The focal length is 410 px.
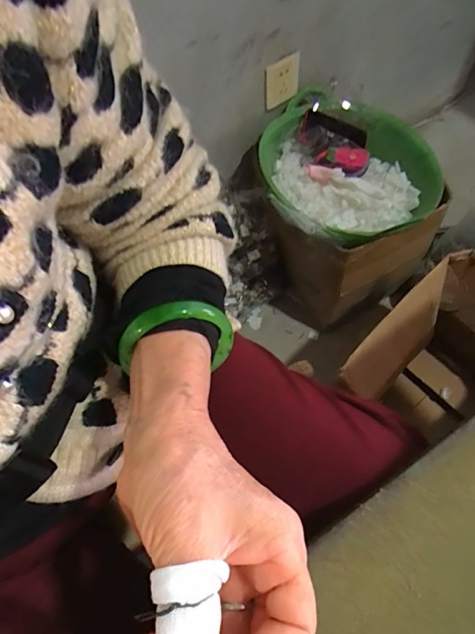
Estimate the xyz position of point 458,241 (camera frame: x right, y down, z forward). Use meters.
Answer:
(0.526, -0.174, 0.966)

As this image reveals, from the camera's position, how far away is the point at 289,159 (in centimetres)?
96.5

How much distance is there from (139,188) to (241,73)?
0.74 meters

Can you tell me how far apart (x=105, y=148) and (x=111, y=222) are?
0.170 feet

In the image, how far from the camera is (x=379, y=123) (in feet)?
3.11

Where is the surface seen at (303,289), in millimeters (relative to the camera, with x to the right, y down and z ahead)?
(172, -64, 1049)

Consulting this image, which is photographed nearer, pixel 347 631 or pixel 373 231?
pixel 347 631

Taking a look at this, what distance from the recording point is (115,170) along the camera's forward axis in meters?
0.24

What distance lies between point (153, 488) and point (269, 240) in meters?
0.88

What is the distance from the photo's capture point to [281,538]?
166 mm

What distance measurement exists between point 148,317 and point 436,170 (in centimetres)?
85.7

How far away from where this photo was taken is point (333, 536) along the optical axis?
0.743 ft

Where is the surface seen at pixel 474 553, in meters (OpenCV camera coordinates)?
(0.141, 0.141, 0.221)

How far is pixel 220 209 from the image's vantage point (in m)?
0.32

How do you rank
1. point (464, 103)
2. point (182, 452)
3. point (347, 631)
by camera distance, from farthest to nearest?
1. point (464, 103)
2. point (347, 631)
3. point (182, 452)

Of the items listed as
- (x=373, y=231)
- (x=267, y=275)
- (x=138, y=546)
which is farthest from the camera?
(x=267, y=275)

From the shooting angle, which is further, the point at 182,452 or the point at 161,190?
the point at 161,190

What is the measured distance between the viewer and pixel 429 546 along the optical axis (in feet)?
0.74

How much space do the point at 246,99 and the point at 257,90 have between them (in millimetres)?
29

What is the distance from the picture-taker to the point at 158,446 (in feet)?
0.60

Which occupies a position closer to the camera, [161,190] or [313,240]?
[161,190]

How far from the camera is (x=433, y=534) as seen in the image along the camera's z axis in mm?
228

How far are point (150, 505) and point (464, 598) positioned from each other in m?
0.19
